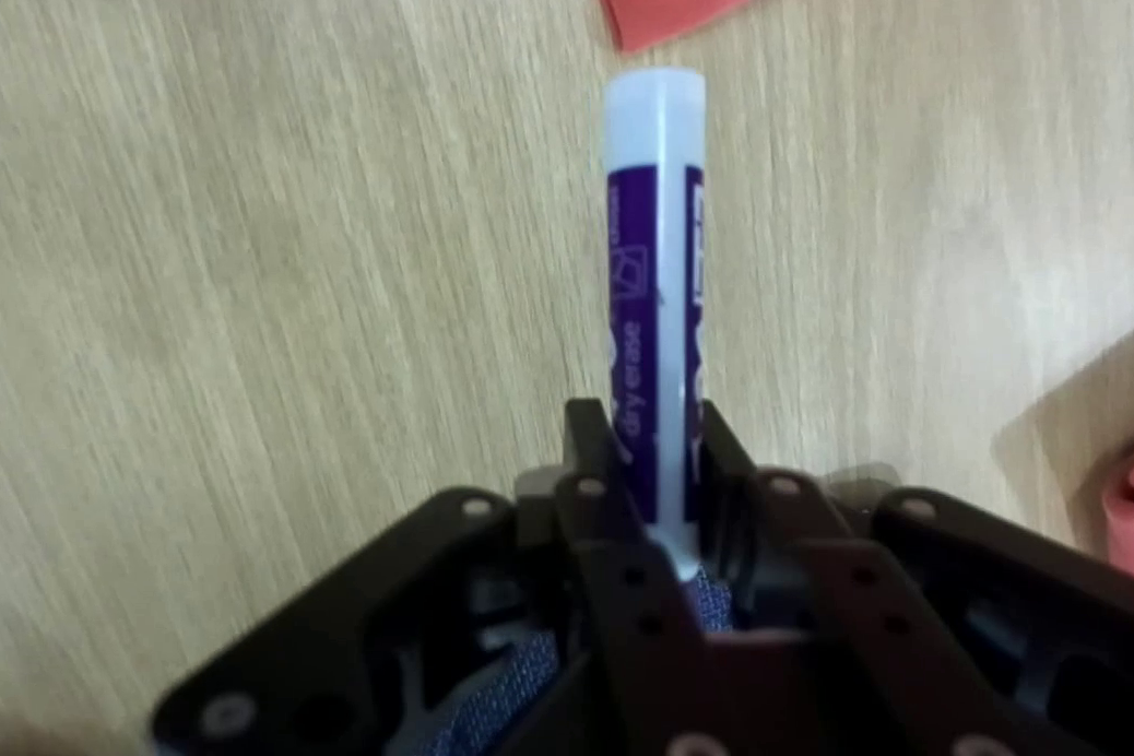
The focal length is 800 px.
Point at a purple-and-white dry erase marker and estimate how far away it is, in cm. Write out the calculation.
Position in the image: (649, 243)
Edge pixels: (610, 323), (699, 324)
Size in pixels = sqrt((699 - 610)^2 + (324 - 323)^2) = 89 px
Physical size ≈ 1.5 cm
Distance = focal length * physical size / size in pixels = 800 * 1.5 / 89 = 13.5 cm
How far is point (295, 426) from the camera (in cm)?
25.7
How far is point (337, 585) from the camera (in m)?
0.103
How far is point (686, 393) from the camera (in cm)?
14.1
